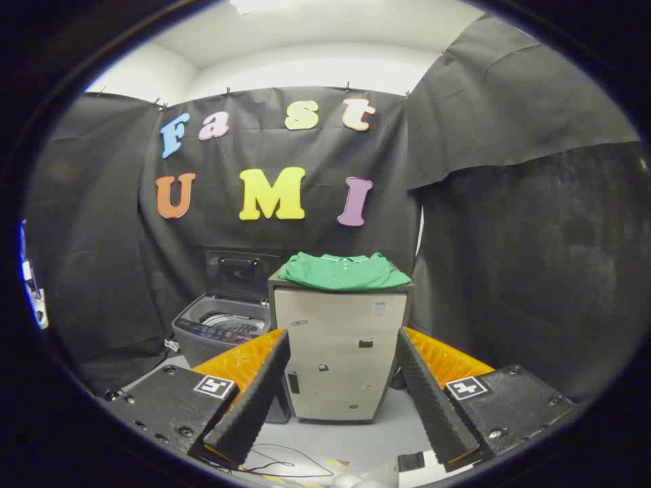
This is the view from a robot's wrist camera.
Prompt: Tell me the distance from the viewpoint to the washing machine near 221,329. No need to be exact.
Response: 654 mm.

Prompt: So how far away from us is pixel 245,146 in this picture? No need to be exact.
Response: 1057 mm.

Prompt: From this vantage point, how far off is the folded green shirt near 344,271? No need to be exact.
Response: 605 mm.

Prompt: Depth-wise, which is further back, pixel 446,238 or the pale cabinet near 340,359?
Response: Pixel 446,238.

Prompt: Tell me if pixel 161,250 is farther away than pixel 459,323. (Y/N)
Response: Y.

